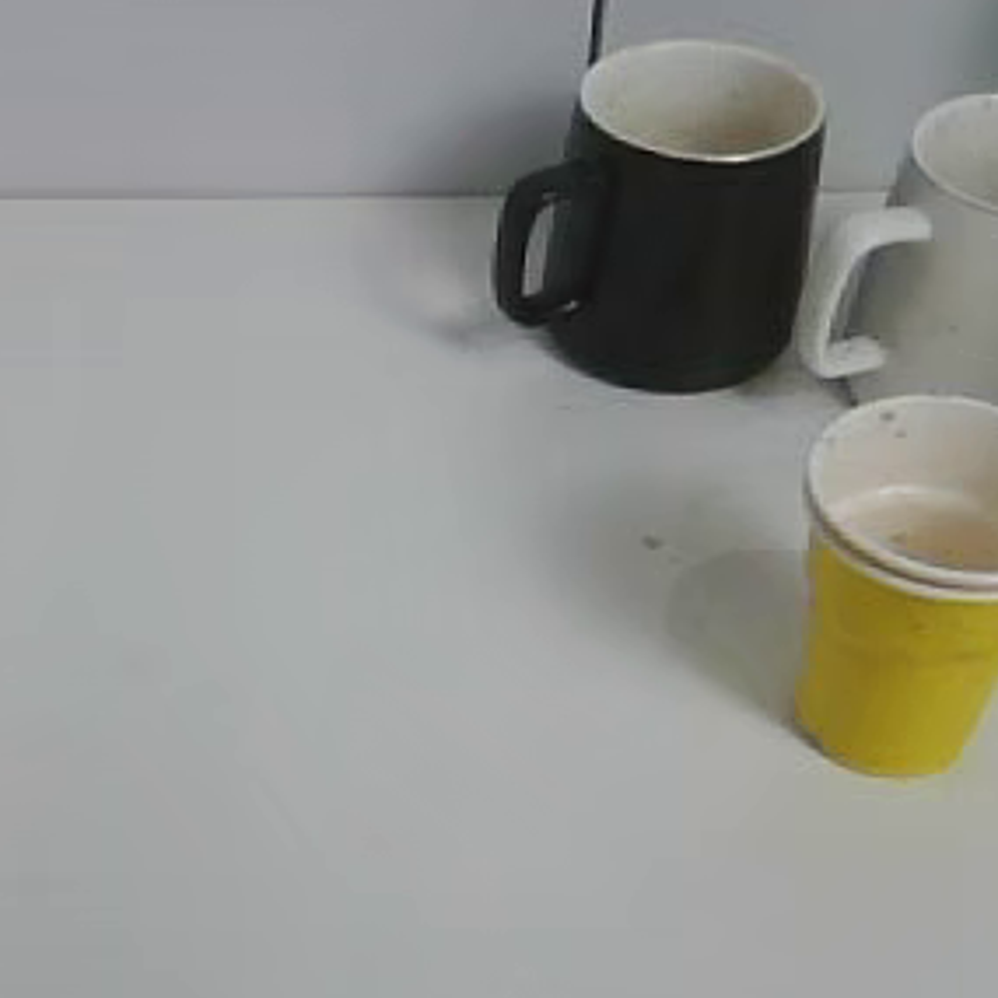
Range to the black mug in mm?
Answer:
548 mm
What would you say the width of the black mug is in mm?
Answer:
100 mm
